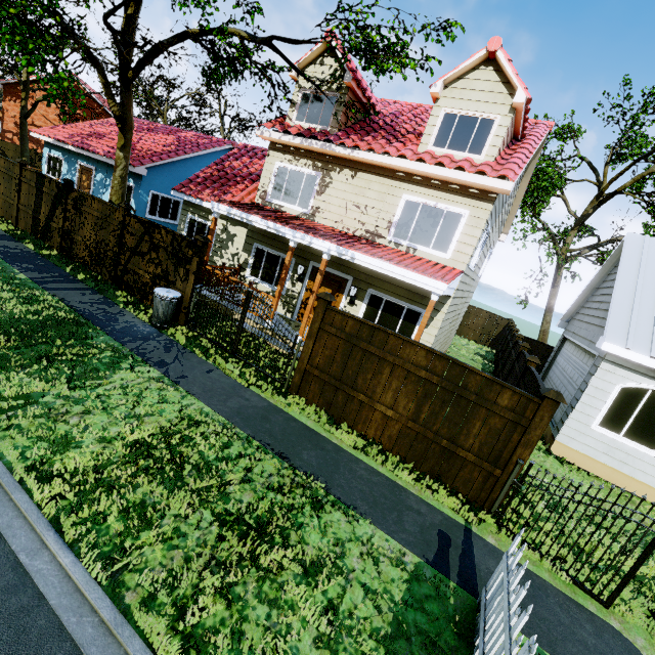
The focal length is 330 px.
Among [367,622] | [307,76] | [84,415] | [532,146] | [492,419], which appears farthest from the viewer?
[307,76]

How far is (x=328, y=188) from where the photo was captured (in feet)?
36.2

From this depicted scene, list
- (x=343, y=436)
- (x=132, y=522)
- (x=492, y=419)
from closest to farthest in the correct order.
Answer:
(x=132, y=522) < (x=492, y=419) < (x=343, y=436)

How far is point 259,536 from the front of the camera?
4121 millimetres

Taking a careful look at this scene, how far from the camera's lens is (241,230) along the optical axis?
46.0ft

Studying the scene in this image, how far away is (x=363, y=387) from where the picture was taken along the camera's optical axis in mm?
6750

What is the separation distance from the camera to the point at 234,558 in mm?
3762

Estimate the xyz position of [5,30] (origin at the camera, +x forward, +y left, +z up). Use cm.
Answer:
(656, 645, 596)

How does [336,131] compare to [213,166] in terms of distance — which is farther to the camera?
[213,166]

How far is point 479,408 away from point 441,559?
7.92 ft

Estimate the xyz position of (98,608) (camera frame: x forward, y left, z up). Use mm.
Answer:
(2988, 2087, -2563)

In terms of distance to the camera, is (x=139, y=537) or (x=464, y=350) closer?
(x=139, y=537)

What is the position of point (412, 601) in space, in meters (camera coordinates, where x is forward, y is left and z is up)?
(3.96, -1.03, -3.31)

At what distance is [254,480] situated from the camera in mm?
4895

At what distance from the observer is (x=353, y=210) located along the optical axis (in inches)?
420

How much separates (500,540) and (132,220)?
38.6ft

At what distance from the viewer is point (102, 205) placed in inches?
407

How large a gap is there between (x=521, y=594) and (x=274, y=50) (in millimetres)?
13188

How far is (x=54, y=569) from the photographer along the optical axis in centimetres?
320

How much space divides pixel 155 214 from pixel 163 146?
3.87 metres

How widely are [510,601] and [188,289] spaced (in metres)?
8.65

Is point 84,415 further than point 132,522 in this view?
Yes

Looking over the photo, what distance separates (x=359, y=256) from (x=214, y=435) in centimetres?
551
